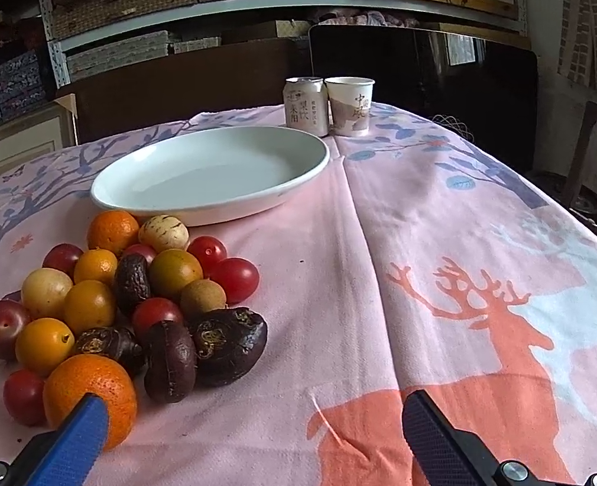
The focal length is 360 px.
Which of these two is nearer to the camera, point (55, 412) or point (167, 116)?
point (55, 412)

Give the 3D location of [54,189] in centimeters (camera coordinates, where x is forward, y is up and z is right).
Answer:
(45.4, 9.3, -36.0)

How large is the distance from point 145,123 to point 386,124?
96.4cm

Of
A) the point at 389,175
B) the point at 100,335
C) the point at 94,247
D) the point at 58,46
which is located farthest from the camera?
the point at 58,46

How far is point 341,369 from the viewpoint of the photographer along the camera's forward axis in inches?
7.07

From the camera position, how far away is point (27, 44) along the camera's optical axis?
107.4 cm

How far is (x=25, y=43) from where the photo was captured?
1082 millimetres

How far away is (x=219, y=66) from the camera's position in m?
1.158

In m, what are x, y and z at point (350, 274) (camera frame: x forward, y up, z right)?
(0.247, -0.021, 0.035)

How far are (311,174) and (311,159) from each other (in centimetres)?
8.2

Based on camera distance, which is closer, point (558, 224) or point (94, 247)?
point (94, 247)

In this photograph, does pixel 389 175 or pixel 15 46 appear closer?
pixel 389 175

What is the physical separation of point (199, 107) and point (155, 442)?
1241 millimetres

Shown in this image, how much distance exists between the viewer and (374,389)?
6.58 inches

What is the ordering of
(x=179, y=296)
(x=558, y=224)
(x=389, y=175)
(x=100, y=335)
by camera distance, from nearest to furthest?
(x=100, y=335), (x=179, y=296), (x=558, y=224), (x=389, y=175)

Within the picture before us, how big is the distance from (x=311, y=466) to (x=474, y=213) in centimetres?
26.9

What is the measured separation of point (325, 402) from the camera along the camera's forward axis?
0.161 metres

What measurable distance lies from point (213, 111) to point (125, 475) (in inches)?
49.36

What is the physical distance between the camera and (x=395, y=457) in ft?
0.443

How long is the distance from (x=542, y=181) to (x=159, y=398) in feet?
4.831

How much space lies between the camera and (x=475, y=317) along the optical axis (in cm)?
20.8

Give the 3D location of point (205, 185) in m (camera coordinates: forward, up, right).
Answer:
(0.390, 0.065, -0.100)

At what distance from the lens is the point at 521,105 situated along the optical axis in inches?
48.50
